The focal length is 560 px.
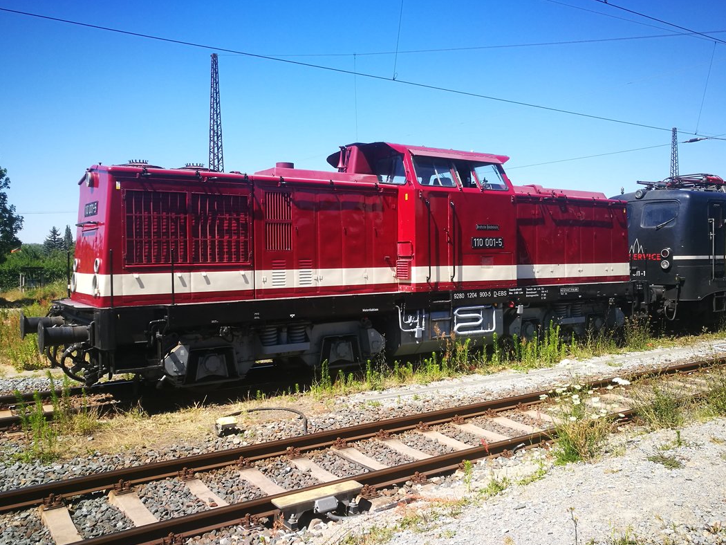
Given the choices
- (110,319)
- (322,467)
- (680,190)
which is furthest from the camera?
(680,190)

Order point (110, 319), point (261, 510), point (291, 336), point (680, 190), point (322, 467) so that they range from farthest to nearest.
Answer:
1. point (680, 190)
2. point (291, 336)
3. point (110, 319)
4. point (322, 467)
5. point (261, 510)

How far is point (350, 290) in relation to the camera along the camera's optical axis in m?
9.38

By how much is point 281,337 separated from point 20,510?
14.3 ft

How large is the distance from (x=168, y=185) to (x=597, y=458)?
643cm

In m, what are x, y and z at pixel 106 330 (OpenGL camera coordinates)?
(-3.27, -0.74, -7.12)

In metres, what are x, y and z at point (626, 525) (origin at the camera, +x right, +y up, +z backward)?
(1.95, -1.87, -4.18)

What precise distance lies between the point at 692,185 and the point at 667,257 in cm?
276

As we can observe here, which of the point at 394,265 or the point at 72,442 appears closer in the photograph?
the point at 72,442

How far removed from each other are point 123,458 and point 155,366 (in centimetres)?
166

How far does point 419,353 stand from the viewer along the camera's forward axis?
447 inches

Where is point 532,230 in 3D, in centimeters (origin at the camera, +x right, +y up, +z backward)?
(352, 87, -1163)

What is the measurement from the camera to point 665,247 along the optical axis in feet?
46.5

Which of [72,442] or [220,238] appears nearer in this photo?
[72,442]

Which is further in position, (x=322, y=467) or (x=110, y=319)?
(x=110, y=319)

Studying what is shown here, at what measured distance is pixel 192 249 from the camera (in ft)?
26.3

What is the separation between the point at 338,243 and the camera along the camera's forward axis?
9296 mm

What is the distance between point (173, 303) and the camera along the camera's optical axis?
7740 millimetres

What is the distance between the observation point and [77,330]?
7454 mm

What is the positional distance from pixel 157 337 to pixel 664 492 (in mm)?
6069

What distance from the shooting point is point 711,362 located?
10604 millimetres

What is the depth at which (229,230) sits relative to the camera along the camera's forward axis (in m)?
8.31

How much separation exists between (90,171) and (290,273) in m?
3.23
